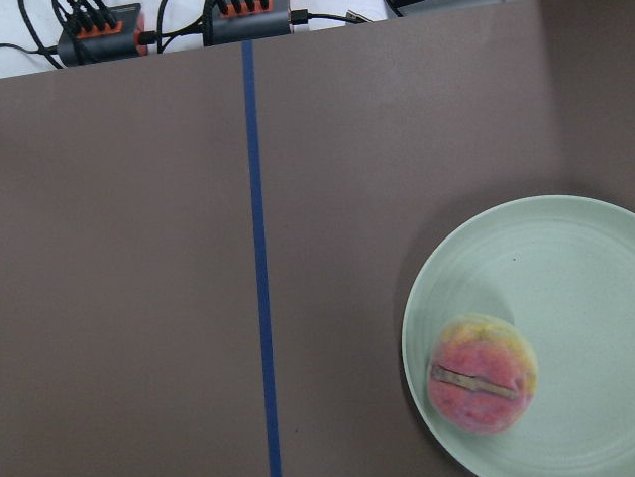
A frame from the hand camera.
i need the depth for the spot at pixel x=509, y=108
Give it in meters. About 0.381 m from the camera.
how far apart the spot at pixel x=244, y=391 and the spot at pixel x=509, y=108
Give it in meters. It's about 0.325 m.
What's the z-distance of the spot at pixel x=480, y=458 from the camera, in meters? 0.352 m.
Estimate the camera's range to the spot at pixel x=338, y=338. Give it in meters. Approximately 0.392 m.
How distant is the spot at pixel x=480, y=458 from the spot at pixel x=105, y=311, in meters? Somewhere around 0.338 m.
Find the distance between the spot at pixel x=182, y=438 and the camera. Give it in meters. 0.407 m from the camera.
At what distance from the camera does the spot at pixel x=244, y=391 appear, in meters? It's about 0.401 m away.
